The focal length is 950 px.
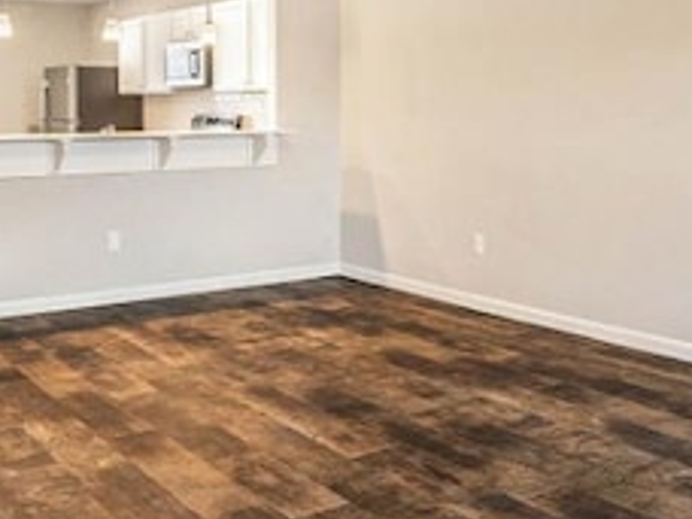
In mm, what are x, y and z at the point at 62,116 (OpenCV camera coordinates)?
(-3005, -1500, 9720)

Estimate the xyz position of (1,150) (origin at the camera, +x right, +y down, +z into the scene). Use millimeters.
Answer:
(-2053, -644, 5458)

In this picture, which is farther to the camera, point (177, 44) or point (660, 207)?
point (177, 44)

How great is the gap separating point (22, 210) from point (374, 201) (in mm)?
2434

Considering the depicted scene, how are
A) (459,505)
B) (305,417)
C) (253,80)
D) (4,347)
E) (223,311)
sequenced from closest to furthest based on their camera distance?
(459,505), (305,417), (4,347), (223,311), (253,80)

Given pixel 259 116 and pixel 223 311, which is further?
pixel 259 116

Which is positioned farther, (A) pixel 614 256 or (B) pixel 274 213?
(B) pixel 274 213

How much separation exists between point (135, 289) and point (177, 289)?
32cm

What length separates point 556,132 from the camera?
215 inches

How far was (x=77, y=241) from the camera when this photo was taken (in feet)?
19.2

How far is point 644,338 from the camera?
5232 millimetres

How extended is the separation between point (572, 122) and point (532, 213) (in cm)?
59

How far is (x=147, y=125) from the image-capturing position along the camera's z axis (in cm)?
980

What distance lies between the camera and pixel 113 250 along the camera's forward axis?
6.01m

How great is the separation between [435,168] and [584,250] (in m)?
1.17

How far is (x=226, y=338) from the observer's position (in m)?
5.23

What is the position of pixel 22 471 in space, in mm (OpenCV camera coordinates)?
(-1132, 730, 3360)

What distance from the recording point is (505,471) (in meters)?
3.54

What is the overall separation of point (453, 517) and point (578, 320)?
260 cm

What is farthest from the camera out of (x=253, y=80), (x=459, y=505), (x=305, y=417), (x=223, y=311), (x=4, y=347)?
(x=253, y=80)

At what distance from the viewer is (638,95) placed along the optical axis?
5.06m

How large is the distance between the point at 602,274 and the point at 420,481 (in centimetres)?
235

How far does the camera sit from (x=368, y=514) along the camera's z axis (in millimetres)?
3147
